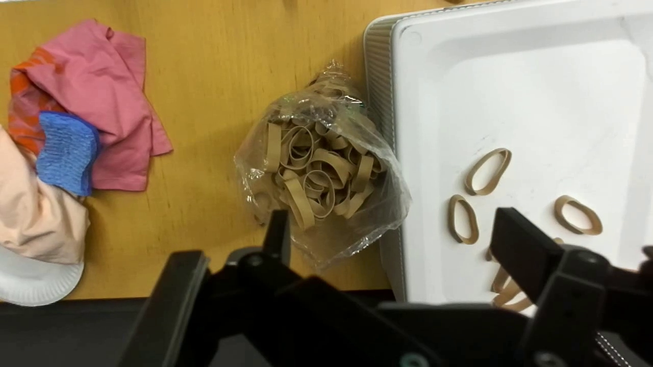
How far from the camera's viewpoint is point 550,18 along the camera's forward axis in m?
0.324

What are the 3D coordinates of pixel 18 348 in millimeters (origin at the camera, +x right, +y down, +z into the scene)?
(-518, 278, 631)

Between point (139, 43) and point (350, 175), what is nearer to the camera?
point (350, 175)

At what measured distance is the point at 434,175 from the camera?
1.224 feet

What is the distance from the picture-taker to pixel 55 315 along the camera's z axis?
25.36 inches

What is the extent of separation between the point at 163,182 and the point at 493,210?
17.62 inches

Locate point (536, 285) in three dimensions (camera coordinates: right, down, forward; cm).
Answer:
(6.9, 3.3, 12.2)

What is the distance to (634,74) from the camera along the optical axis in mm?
340

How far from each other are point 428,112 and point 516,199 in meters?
0.134

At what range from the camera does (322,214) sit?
1.284 feet

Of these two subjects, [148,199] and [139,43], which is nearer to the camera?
[139,43]

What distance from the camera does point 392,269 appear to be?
48.6cm

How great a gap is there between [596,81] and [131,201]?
0.597m

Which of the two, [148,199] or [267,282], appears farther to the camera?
[148,199]

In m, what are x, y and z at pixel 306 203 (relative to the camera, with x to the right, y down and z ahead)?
(-0.019, 0.020, 0.369)

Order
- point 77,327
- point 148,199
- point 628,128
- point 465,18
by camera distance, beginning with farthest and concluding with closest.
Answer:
point 77,327 > point 148,199 > point 628,128 > point 465,18

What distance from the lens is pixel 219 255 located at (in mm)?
594

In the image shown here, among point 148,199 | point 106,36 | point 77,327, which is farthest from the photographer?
point 77,327

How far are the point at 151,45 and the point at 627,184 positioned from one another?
1.876 feet

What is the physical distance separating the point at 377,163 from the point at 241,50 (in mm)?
250

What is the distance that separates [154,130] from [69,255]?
0.215 m

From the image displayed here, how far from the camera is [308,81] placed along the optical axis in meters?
0.500

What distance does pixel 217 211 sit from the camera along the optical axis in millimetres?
570
